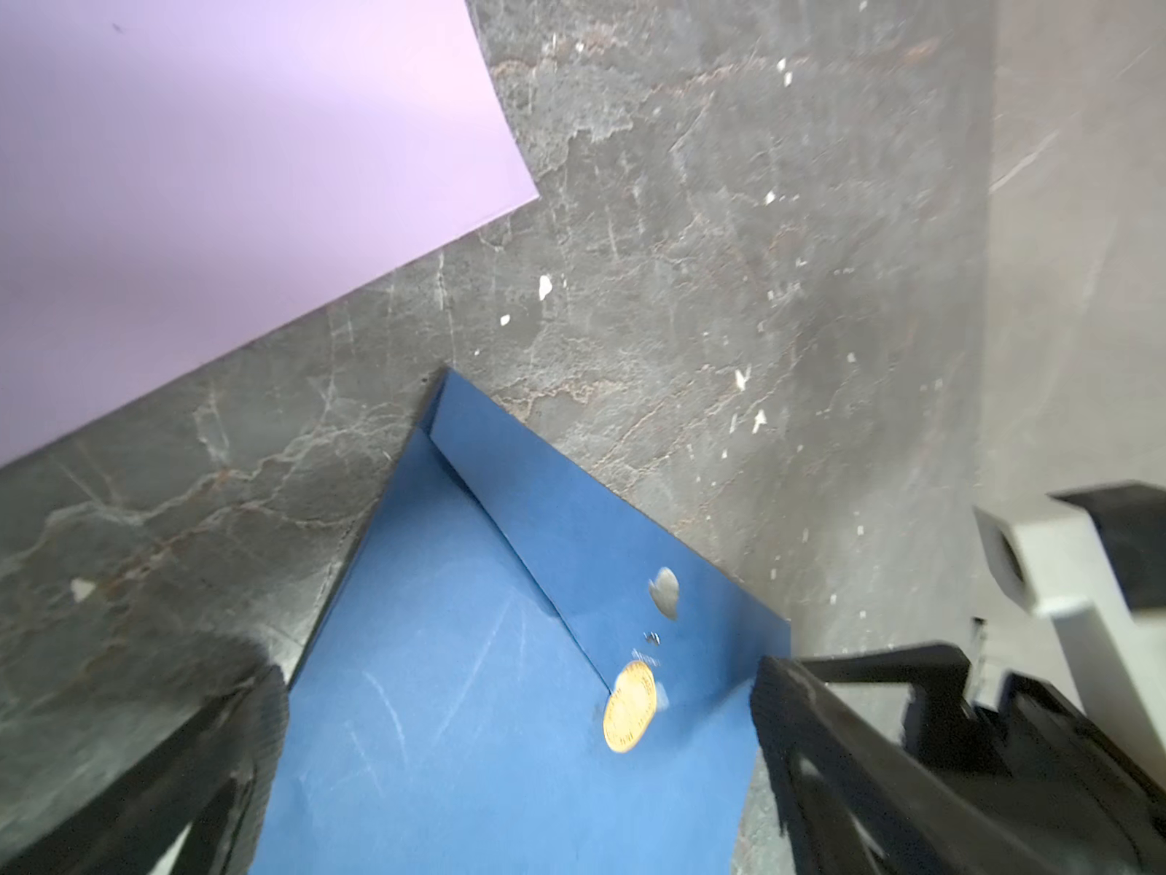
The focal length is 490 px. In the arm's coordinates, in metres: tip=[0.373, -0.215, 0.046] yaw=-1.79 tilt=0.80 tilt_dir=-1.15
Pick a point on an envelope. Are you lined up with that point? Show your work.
Envelope: pixel (452, 763)
Going straight down, the gripper lands at: (443, 639)
Gap right in the picture ≈ 0.003 m
Gap up in the picture ≈ -0.030 m
Picture right, in the arm's axes = (cos(yaw), sin(yaw)) = (cos(-1.79), sin(-1.79)) = (-0.217, -0.976)
Picture up, in the arm's axes = (-sin(yaw), cos(yaw)) = (0.976, -0.217)
Move = gap right × picture right + gap up × picture up = 0.003 × (-0.217, -0.976) + (-0.030) × (0.976, -0.217) = (-0.030, 0.004) m
Target = tip + move = (0.373, -0.215) + (-0.030, 0.004) = (0.343, -0.211) m
Distance to move = √((-0.030)² + 0.004²) = 0.030 m
Lined up (within 0.02 m)? 0.030 ≥ 0.02, so no
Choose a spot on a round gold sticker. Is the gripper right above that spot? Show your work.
Round gold sticker: pixel (632, 706)
Going straight down, the gripper lands at: (443, 639)
Gap right in the picture ≈ 0.073 m
Gap up in the picture ≈ -0.043 m
Picture right, in the arm's axes = (cos(yaw), sin(yaw)) = (cos(-1.79), sin(-1.79)) = (-0.217, -0.976)
Picture up, in the arm's axes = (-sin(yaw), cos(yaw)) = (0.976, -0.217)
Move = gap right × picture right + gap up × picture up = 0.073 × (-0.217, -0.976) + (-0.043) × (0.976, -0.217) = (-0.058, -0.062) m
Target = tip + move = (0.373, -0.215) + (-0.058, -0.062) = (0.315, -0.277) m
Distance to move = √((-0.058)² + (-0.062)²) = 0.085 m
Lined up (within 0.02 m)? 0.085 ≥ 0.02, so no
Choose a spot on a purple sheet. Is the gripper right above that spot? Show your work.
Purple sheet: pixel (111, 180)
Going straight down, the gripper lands at: (443, 639)
Gap right in the picture ≈ -0.059 m
Gap up in the picture ≈ 0.086 m
Picture right, in the arm's axes = (cos(yaw), sin(yaw)) = (cos(-1.79), sin(-1.79)) = (-0.217, -0.976)
Picture up, in the arm's axes = (-sin(yaw), cos(yaw)) = (0.976, -0.217)
Move = gap right × picture right + gap up × picture up = -0.059 × (-0.217, -0.976) + 0.086 × (0.976, -0.217) = (0.097, 0.039) m
Target = tip + move = (0.373, -0.215) + (0.097, 0.039) = (0.470, -0.176) m
Distance to move = √(0.097² + 0.039²) = 0.105 m
Lined up (within 0.02 m)? 0.105 ≥ 0.02, so no
